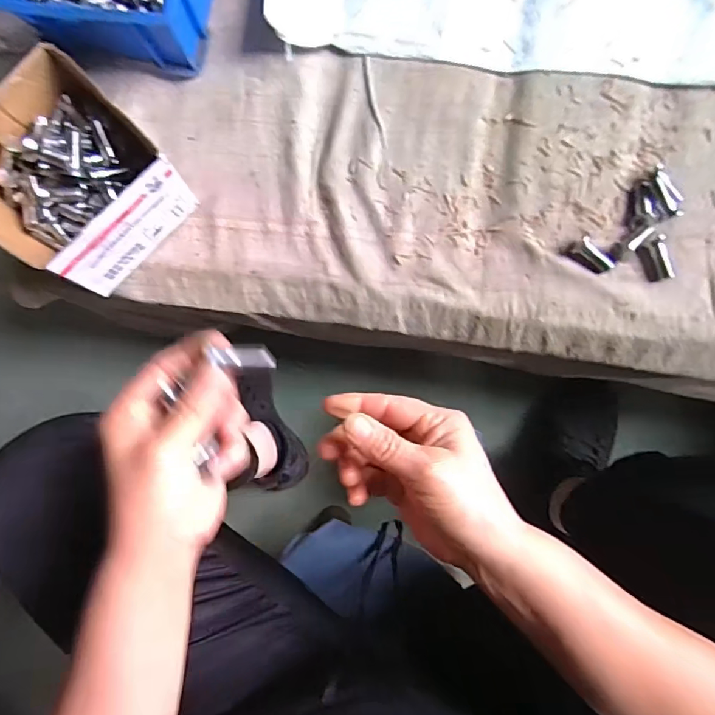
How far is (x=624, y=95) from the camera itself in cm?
44.2

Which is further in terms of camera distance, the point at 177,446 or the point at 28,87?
the point at 28,87

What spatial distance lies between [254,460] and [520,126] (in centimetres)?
44.7

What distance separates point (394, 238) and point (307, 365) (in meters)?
0.353

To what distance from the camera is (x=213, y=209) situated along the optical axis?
1.495ft

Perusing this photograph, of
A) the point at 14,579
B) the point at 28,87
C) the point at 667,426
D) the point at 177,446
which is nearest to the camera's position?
the point at 177,446

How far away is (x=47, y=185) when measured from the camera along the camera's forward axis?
0.418 meters

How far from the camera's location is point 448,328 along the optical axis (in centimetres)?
44.1

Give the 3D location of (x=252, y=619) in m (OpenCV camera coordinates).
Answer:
(-0.091, 0.227, 0.389)

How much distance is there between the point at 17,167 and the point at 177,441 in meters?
0.354

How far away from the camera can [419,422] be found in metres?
0.281

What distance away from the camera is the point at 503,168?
44.5 centimetres

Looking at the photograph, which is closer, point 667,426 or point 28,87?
point 28,87

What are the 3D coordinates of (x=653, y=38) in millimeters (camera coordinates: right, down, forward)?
(253, -271, 447)

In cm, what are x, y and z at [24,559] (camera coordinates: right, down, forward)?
(-23.6, 14.4, 31.5)

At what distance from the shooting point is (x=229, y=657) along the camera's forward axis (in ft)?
1.195

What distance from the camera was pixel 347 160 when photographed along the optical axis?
452 millimetres

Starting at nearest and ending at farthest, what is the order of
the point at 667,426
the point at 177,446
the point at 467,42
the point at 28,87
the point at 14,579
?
1. the point at 177,446
2. the point at 14,579
3. the point at 28,87
4. the point at 467,42
5. the point at 667,426

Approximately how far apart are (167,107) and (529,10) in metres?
0.344

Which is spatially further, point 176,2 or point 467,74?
point 467,74

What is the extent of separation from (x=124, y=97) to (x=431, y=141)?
298 mm

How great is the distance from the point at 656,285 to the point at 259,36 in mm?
426

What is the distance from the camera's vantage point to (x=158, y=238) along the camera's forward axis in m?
0.440
